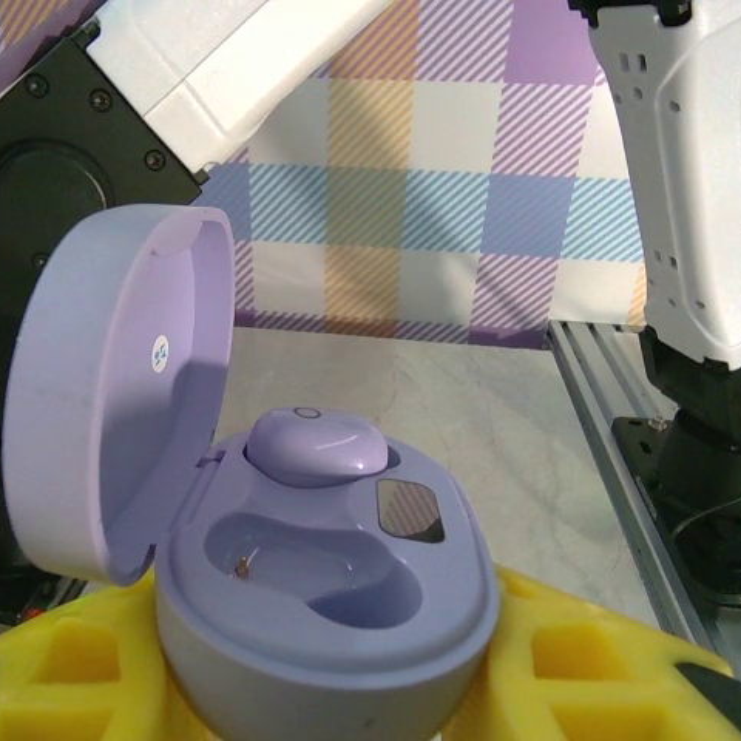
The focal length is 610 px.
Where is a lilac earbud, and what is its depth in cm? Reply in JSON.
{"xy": [309, 448], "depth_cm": 8.4}
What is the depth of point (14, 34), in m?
0.641
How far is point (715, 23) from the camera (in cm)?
22.7
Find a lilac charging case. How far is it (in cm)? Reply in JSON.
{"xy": [374, 655], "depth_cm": 5.3}
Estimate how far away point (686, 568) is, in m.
0.368
